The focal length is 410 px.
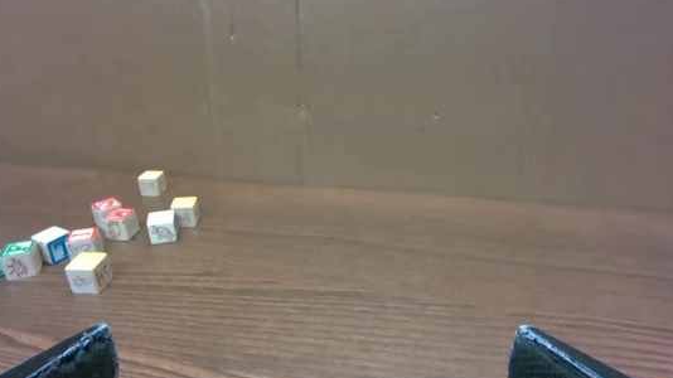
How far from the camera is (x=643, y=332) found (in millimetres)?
362

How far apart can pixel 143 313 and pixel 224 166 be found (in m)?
0.336

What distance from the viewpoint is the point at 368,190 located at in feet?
2.071

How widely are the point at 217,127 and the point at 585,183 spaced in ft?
1.774

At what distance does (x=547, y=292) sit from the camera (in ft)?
1.345

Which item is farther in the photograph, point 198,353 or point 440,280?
point 440,280

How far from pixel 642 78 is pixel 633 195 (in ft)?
0.515

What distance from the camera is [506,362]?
32.8cm

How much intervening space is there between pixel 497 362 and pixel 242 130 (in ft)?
1.555

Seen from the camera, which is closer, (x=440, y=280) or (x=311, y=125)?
(x=440, y=280)

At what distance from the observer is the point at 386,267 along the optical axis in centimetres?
44.4

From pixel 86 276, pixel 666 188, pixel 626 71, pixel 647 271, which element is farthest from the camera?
pixel 666 188

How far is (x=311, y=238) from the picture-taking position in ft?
1.635

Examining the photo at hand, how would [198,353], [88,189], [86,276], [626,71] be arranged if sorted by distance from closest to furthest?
[198,353]
[86,276]
[626,71]
[88,189]

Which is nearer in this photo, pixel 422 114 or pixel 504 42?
pixel 504 42

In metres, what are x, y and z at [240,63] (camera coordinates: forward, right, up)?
(0.596, -0.142, 0.184)

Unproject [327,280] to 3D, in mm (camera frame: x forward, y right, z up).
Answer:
(423, -10, -95)

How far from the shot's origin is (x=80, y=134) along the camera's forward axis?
714 millimetres

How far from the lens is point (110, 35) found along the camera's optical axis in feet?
2.041

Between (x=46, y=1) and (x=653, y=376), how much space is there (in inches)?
34.82

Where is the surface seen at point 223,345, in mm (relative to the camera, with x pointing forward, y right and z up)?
(337, -96, -133)

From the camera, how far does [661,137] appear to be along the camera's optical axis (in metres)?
0.536

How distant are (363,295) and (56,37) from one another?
2.140 ft
